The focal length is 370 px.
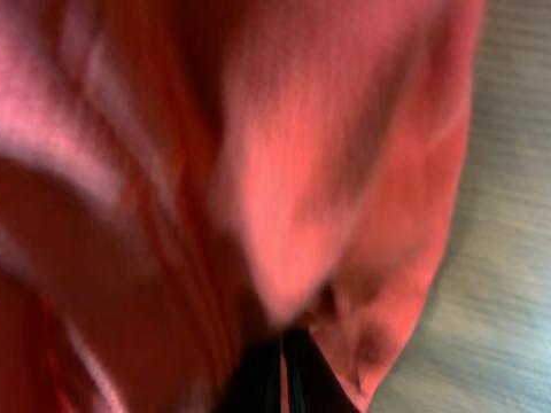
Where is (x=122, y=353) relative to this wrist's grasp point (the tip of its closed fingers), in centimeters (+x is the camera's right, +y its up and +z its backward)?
(-4.3, -0.3, -0.1)

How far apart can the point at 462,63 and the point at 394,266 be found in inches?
1.62

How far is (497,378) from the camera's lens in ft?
0.261

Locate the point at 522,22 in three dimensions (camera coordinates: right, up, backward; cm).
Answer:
(4.0, 3.0, -5.8)

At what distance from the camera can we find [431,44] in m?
0.063

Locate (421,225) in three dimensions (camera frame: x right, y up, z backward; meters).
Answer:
(0.030, -0.004, -0.074)

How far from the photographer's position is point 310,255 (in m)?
0.081

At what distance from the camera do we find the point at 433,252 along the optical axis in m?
0.075

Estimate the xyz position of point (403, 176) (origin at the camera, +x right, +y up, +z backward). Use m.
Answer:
(0.025, 0.006, -0.072)

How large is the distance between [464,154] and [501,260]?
0.023m

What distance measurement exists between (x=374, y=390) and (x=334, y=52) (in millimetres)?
81

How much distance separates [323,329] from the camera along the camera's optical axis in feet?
0.291

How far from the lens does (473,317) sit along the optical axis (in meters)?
0.077

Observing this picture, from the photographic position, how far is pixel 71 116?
0.262 ft

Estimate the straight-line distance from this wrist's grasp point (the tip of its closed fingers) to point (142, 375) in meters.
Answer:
0.039

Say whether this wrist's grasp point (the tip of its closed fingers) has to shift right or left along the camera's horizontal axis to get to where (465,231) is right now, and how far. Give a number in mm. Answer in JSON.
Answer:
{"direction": "right", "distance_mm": 34}

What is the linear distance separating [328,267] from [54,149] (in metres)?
0.065

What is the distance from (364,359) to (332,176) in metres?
0.047

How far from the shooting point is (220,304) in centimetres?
9.1

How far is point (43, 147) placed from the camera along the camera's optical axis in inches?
3.27
